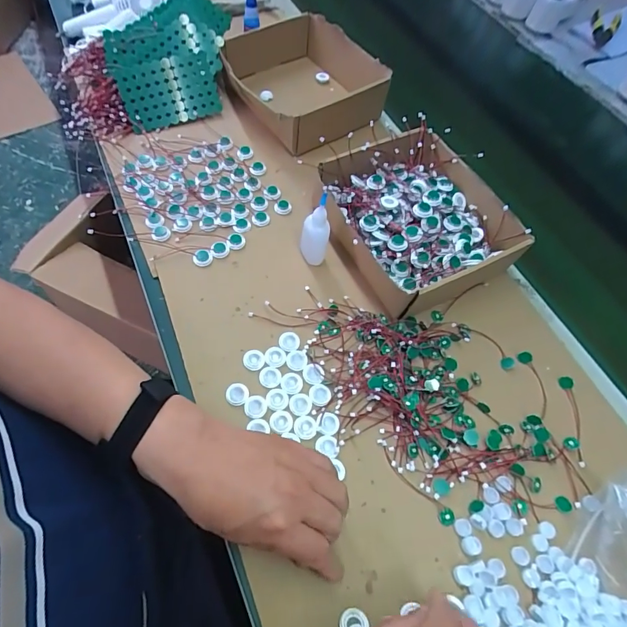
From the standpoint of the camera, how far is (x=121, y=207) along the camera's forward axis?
518mm

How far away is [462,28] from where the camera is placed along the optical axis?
979 millimetres

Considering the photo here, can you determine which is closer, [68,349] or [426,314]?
[68,349]

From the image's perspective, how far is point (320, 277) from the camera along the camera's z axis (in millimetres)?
506

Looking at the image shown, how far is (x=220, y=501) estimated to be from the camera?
12.41 inches

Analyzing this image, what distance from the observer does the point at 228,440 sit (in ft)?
1.134

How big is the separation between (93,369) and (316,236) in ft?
0.886

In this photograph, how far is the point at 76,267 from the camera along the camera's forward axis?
3.445 feet

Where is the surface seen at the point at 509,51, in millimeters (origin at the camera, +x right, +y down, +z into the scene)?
(407, -549, 870)

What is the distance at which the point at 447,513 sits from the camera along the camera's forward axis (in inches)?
15.85

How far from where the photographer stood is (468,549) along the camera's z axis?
38.8 cm

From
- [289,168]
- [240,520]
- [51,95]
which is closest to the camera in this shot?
[240,520]

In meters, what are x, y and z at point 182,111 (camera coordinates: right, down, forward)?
(-0.200, -0.308, 0.603)

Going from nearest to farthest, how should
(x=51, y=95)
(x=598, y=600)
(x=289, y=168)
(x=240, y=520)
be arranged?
(x=240, y=520) → (x=598, y=600) → (x=289, y=168) → (x=51, y=95)

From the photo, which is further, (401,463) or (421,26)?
(421,26)

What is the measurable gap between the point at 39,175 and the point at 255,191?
1326 millimetres

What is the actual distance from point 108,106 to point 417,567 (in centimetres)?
67.9

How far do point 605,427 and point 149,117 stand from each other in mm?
701

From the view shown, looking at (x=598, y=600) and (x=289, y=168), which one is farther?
(x=289, y=168)

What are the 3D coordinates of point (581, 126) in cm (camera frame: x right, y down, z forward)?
(50.8, -35.6, 80.6)

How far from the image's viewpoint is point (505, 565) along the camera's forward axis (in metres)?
0.388

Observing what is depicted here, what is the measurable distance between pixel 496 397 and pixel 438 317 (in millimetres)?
104

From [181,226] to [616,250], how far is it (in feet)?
2.084
